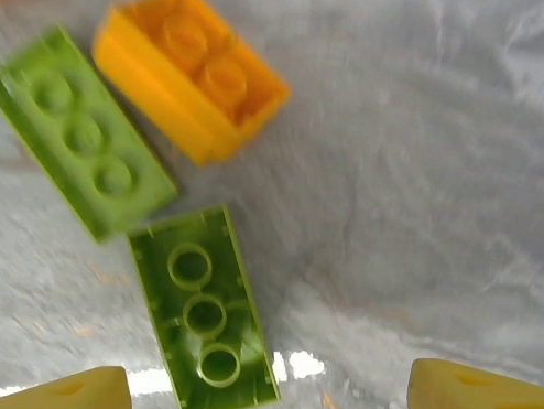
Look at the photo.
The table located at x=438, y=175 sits 6.1 inches from the camera.
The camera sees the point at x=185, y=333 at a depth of 5.3 inches.
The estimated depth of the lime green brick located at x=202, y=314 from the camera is 5.3 inches.
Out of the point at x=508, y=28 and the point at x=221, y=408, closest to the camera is the point at x=221, y=408.
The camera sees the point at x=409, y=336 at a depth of 6.2 inches.
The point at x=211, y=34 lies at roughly 5.1 inches from the camera.
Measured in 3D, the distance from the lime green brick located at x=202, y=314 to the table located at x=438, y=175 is 3.8 inches.
